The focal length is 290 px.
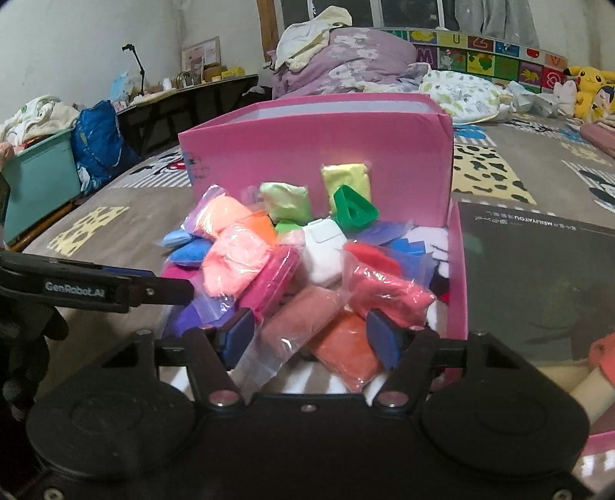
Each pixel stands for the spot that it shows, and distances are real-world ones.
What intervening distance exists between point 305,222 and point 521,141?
0.636 meters

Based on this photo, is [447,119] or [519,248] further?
[447,119]

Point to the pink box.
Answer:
(315, 150)

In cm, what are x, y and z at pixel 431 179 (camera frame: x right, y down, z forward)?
(10.8, -6.0, 23.1)

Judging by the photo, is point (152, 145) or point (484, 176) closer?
point (484, 176)

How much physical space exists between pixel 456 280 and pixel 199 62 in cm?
233.6

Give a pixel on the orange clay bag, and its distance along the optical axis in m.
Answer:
[346, 352], 0.146 m

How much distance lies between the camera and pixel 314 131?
235 millimetres

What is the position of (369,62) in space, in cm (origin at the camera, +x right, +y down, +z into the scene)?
(27.2, -82.6, 106.2)

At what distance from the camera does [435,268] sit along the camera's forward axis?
0.211 m

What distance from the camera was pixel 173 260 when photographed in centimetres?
22.6

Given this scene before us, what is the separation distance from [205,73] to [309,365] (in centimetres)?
215.4

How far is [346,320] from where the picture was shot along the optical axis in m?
0.148

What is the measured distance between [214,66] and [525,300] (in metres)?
2.263

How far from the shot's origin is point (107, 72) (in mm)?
1187

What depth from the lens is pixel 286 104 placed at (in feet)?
1.372

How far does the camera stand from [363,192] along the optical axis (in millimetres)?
245

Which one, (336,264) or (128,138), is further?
(128,138)

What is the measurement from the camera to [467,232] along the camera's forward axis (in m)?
0.192
